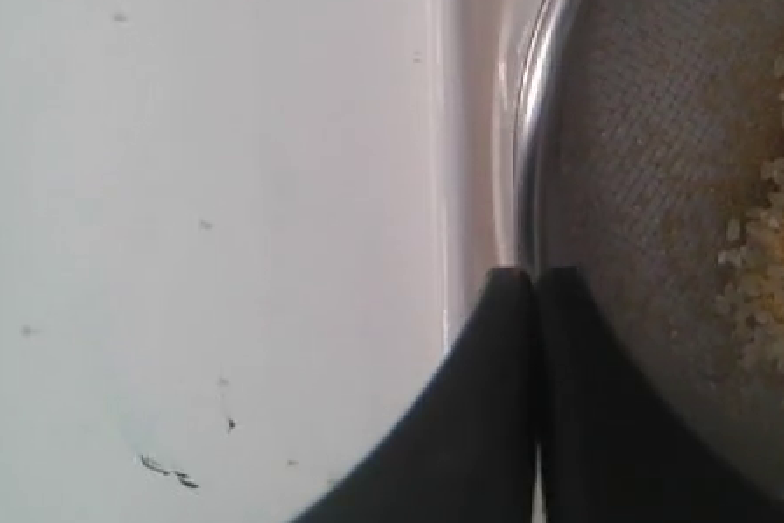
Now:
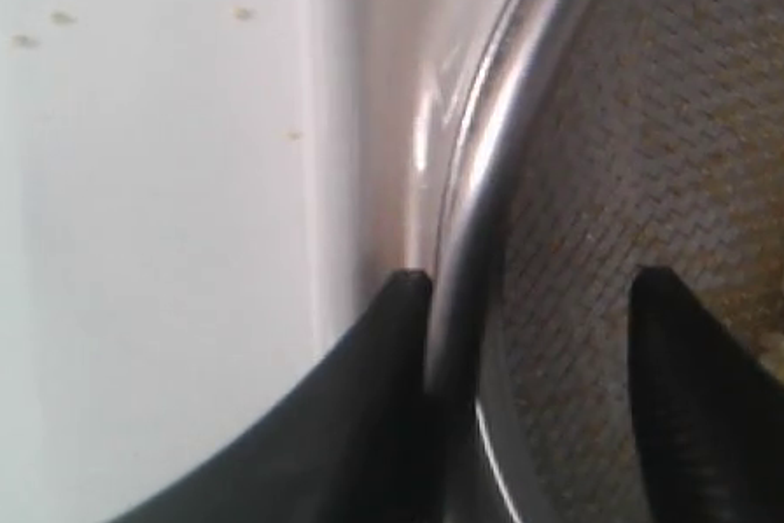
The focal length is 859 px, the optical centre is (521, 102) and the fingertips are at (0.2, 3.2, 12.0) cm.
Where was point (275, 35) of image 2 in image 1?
out of view
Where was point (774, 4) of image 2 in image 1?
out of view
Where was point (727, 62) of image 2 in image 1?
[716, 9]
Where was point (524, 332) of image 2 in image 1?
[573, 199]
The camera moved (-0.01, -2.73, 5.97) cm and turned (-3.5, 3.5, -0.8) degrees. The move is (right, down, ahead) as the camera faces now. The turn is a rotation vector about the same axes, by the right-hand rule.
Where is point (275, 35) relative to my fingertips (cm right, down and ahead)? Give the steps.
Same point in image 1: out of view, so can't triangulate
Depth by eye: about 12.8 cm
Right of the camera = (x - centre x) * depth / focal length = (275 - 521) * 12.8 / 859 = -3.7 cm
Down from the camera = (y - centre y) * depth / focal length = (35 - 102) * 12.8 / 859 = -1.0 cm
From the fingertips = (right, down, depth) - fingertips = (-3.7, -1.0, 12.8) - (0.2, 3.2, 12.0) = (-3.9, -4.2, 0.8) cm
Between the fingers? no
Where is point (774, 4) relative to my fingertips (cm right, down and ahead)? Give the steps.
Same point in image 1: out of view, so can't triangulate
Depth by eye: about 13.3 cm
Right of the camera = (x - centre x) * depth / focal length = (774 - 521) * 13.3 / 859 = 3.9 cm
Down from the camera = (y - centre y) * depth / focal length = (4 - 102) * 13.3 / 859 = -1.5 cm
From the fingertips = (right, down, depth) - fingertips = (3.9, -1.5, 13.3) - (0.2, 3.2, 12.0) = (3.7, -4.7, 1.3) cm
Between the fingers? no
